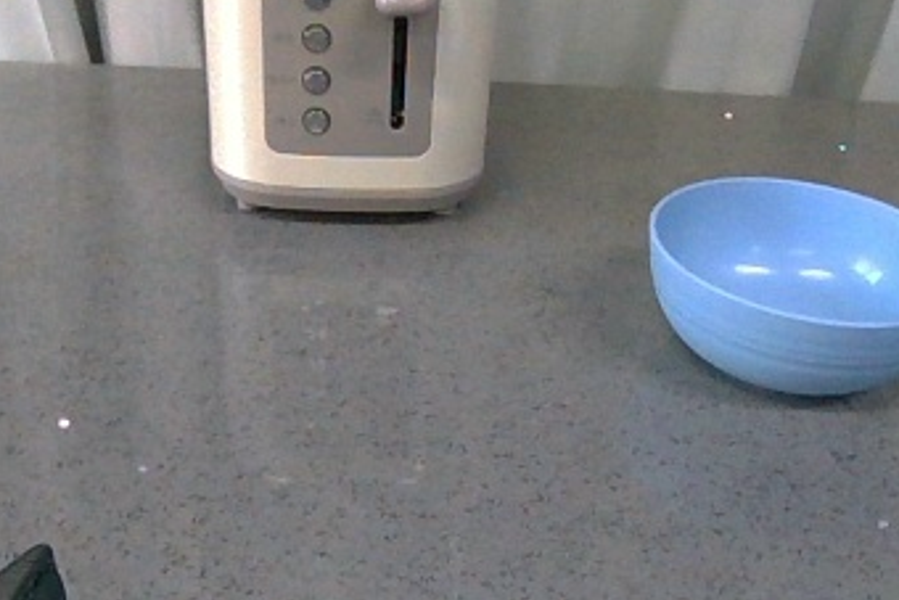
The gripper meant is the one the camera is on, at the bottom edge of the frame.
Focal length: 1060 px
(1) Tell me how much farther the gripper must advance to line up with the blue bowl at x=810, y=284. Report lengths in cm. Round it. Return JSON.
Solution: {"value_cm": 38}
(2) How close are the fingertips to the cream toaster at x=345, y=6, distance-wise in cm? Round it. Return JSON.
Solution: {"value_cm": 45}
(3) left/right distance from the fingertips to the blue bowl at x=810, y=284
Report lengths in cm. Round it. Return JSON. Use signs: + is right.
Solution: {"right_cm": 19}
